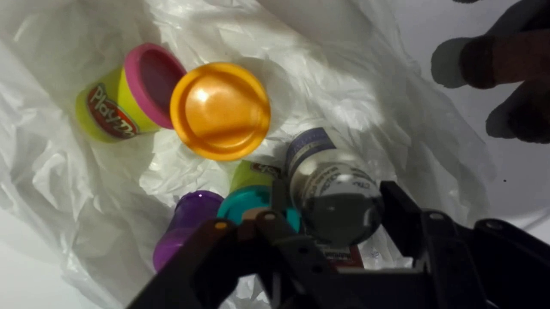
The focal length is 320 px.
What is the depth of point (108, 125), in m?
0.176
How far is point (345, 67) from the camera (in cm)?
19.6
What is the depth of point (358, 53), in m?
0.194
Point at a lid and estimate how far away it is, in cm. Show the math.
Pixel: (220, 113)
Edges: (170, 111), (270, 111)
Span in pixels = 270 - 170 = 100 px
True span: about 4.9 cm
Depth = focal length * true span / span in pixels = 320 * 4.9 / 100 = 15.7 cm
